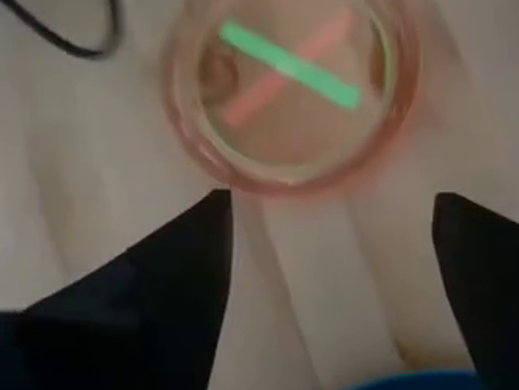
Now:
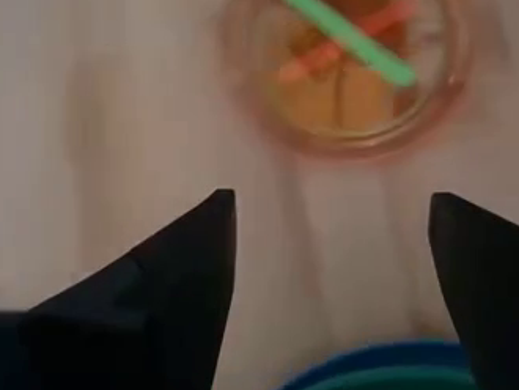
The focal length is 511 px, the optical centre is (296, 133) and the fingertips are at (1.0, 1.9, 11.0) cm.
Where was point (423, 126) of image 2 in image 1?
[378, 143]
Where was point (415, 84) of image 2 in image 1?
[364, 101]
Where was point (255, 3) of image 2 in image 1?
[192, 49]
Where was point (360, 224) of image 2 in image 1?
[332, 260]
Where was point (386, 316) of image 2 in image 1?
[374, 354]
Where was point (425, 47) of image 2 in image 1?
[367, 62]
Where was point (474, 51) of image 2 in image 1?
[419, 56]
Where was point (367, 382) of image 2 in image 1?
out of view
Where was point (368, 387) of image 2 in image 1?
out of view
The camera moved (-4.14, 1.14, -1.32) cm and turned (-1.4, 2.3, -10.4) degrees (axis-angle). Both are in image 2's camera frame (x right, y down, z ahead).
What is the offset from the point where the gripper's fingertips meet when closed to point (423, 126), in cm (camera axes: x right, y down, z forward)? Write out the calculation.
Match in image 1: (378, 143)
Lens distortion: small
Without the rotation = (378, 143) rotated by (1.4, -2.3, 10.4) degrees = (355, 143)
Parallax in x = 355 − 423 = -68 px
Pixels from centre = 355 − 296 = 59 px
Depth = (focal length × move right − pixels from centre × move ahead) / parallax = (511 × (-4.14) − 59 × (-1.32)) / (-68) = (-2115.54 − (-77.88)) / (-68) = -2037.66 / (-68) = 30.0 cm
Right of the camera = (x − centre x) × depth / focal length = (423 − 296) × 30.0 / 511 = 7.5 cm
Down from the camera = (y − centre y) × depth / focal length = (126 − 133) × 30.0 / 511 = -0.4 cm
From the fingertips = (right, down, depth) − fingertips = (7.5, -0.4, 30.0) − (1.0, 1.9, 11.0) = (6.5, -2.3, 19.0) cm
Between the fingers? no
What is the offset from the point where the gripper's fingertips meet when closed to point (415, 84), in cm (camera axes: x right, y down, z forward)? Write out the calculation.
Match in image 1: (364, 101)
Lens distortion: small
Without the rotation = (364, 101) rotated by (1.4, -2.3, 10.4) degrees = (349, 100)
Parallax in x = 349 − 415 = -66 px
Pixels from centre = 349 − 296 = 53 px
Depth = (focal length × move right − pixels from centre × move ahead) / parallax = (511 × (-4.14) − 53 × (-1.32)) / (-66) = (-2115.54 − (-69.96)) / (-66) = -2045.58 / (-66) = 31.0 cm
Right of the camera = (x − centre x) × depth / focal length = (415 − 296) × 31.0 / 511 = 7.2 cm
Down from the camera = (y − centre y) × depth / focal length = (84 − 133) × 31.0 / 511 = -3.0 cm
From the fingertips = (right, down, depth) − fingertips = (7.2, -3.0, 31.0) − (1.0, 1.9, 11.0) = (6.2, -4.9, 20.0) cm
Between the fingers? no
